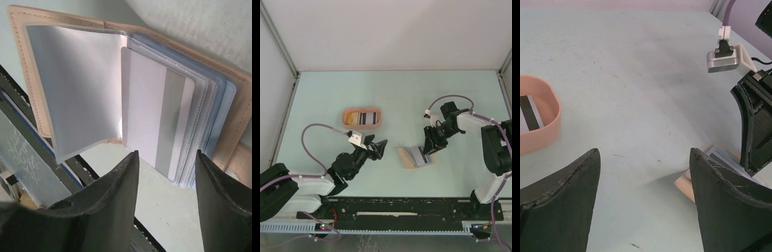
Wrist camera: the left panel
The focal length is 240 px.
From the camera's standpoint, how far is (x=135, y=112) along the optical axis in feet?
0.555

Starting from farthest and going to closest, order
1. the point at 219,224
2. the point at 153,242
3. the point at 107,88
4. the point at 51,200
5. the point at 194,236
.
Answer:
the point at 51,200 > the point at 153,242 > the point at 194,236 > the point at 107,88 > the point at 219,224

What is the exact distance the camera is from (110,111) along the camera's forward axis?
0.611ft

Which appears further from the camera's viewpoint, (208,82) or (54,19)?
(54,19)

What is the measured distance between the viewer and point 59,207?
2.93 inches

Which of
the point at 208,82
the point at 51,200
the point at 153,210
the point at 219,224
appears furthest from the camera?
the point at 51,200

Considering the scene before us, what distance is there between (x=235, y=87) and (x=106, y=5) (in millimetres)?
99

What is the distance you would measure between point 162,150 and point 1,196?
1.045 metres

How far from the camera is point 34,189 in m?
0.692

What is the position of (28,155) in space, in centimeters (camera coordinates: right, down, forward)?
(-19.3, 5.9, 52.8)

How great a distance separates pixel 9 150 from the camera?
65.7 cm

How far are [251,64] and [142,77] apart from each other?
0.207 ft

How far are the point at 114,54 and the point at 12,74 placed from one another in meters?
0.255

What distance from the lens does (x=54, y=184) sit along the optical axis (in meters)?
0.491

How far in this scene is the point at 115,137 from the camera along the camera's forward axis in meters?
0.206

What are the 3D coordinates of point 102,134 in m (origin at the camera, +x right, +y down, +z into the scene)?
(-0.017, 0.007, 0.192)

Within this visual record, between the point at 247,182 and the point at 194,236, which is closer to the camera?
the point at 247,182

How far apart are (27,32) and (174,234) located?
0.219m

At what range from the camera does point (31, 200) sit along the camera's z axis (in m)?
0.835

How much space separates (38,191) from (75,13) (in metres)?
0.561

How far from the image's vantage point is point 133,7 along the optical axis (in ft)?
0.474

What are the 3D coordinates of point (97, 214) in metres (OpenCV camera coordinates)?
(-0.007, 0.023, 0.063)

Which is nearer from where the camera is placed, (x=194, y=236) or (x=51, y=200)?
(x=194, y=236)
